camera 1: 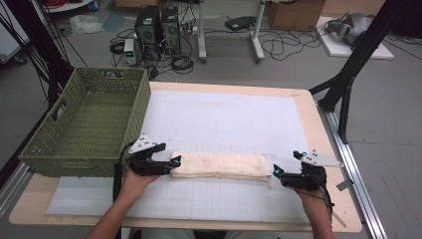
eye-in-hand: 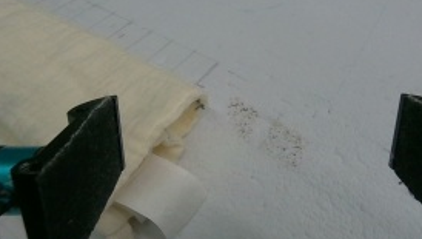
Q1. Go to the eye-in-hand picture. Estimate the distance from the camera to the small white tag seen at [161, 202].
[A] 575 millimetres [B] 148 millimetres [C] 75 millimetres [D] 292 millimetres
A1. [B]

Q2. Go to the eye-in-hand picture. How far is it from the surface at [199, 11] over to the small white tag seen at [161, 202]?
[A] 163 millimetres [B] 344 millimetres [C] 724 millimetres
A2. [A]

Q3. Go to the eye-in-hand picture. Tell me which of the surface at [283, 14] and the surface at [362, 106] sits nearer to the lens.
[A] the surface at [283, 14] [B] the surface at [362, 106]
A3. [B]

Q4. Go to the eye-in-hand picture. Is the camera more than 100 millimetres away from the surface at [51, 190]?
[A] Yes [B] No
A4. [B]

